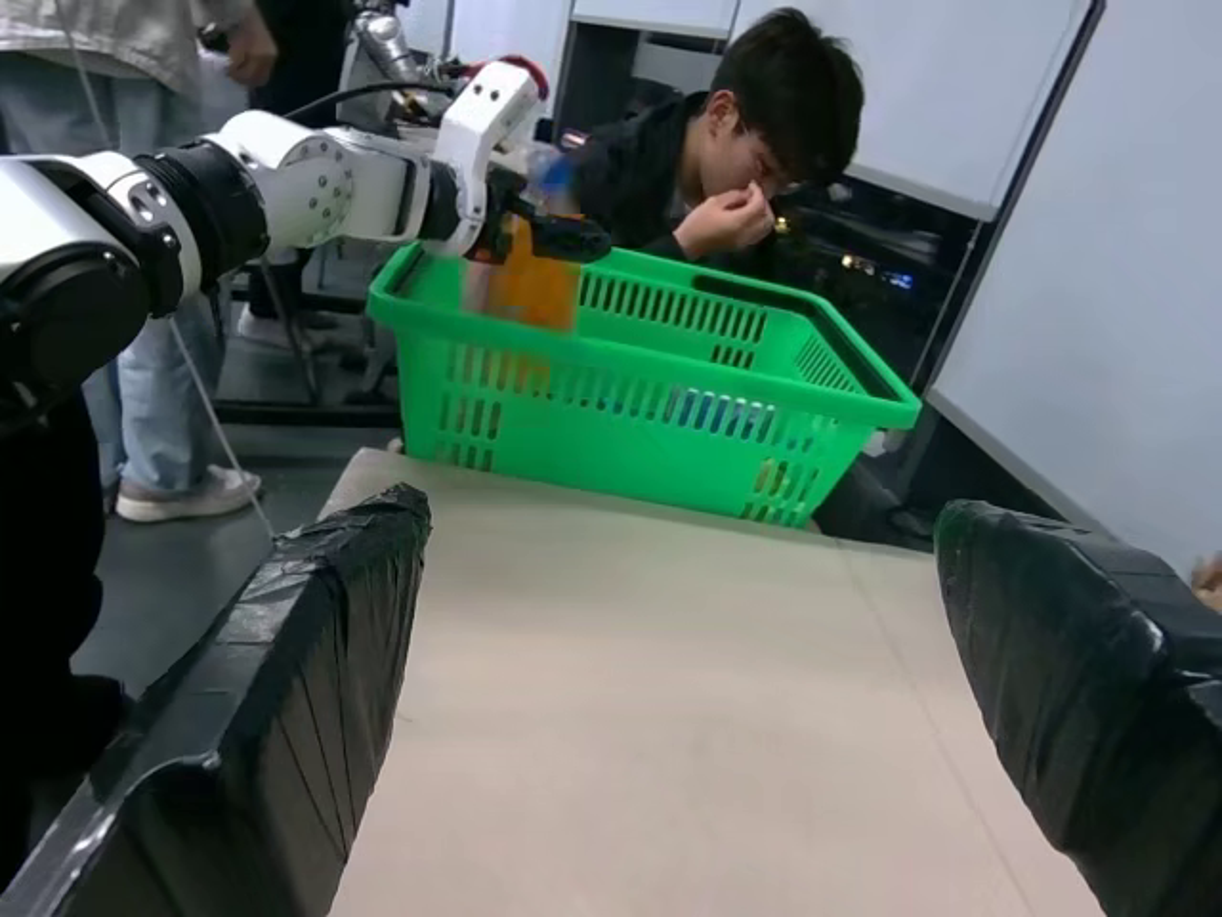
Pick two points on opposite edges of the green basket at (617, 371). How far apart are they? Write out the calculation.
Physical size ≈ 37.5 cm
Endpoints: (396, 331), (911, 426)
Size in pixels = sqrt((911 - 396)^2 + (426 - 331)^2) = 524 px
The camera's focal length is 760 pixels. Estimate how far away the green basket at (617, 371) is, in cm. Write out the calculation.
Distance = focal length * physical size / size in pixels = 760 * 37.5 / 524 = 54.4 cm
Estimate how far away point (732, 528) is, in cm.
58.5
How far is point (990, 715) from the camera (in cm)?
8.8
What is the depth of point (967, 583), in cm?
9.4
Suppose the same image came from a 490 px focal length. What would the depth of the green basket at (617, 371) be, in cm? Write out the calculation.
Distance = focal length * physical size / size in pixels = 490 * 37.5 / 524 = 35.1 cm
